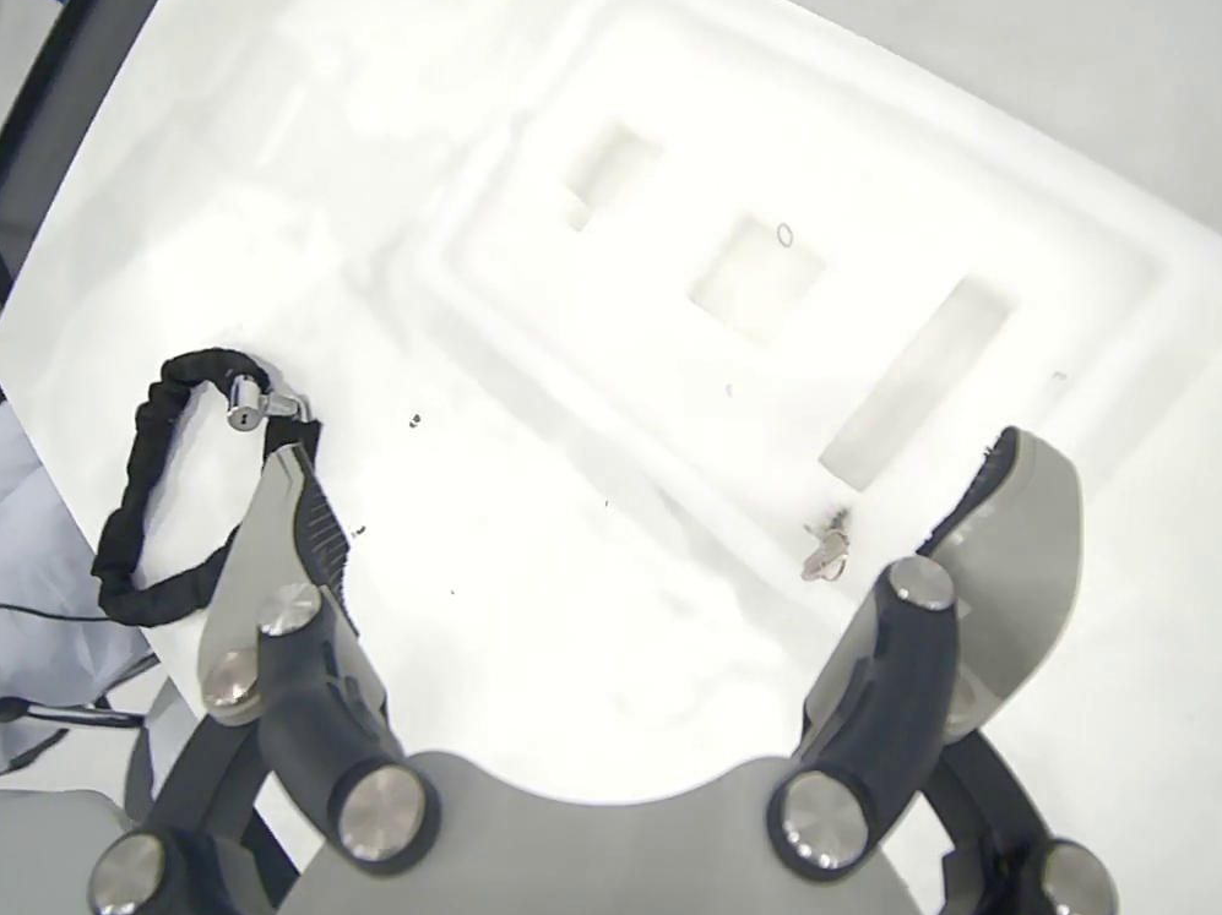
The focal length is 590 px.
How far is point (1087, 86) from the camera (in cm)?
75.5
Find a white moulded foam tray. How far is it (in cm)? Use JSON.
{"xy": [723, 246], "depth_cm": 27.3}
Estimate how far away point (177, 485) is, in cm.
43.0
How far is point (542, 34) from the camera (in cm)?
34.9
